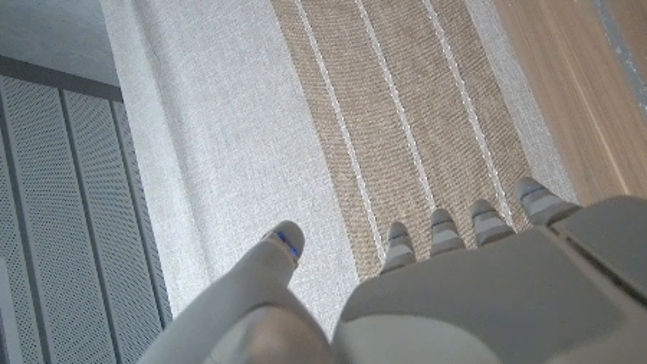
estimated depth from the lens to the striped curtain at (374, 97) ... 21.2 in
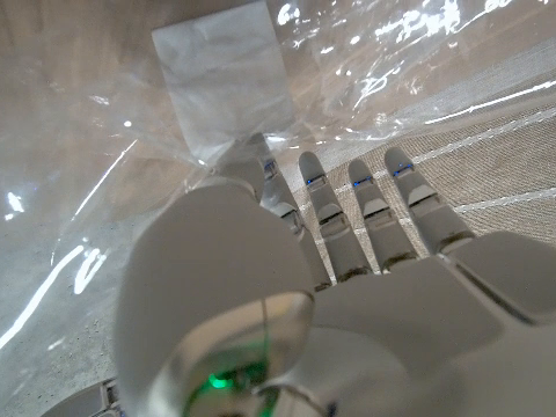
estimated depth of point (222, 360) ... 1.8 in
